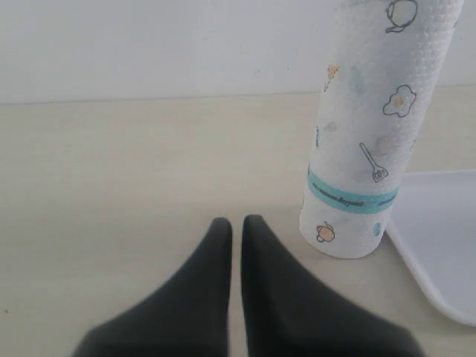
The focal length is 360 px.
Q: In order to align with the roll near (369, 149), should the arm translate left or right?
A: For the roll near (369, 149), it's right.
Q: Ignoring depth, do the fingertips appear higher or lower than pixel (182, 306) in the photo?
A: The fingertips are higher in the photo.
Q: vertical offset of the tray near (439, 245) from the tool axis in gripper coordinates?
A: The gripper should go 124 mm down.
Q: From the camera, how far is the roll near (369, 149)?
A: It's 274 mm away.
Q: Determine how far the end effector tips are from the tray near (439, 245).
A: 300 mm, roughly.
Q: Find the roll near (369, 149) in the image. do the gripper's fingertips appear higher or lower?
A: The gripper's fingertips are lower in the image.
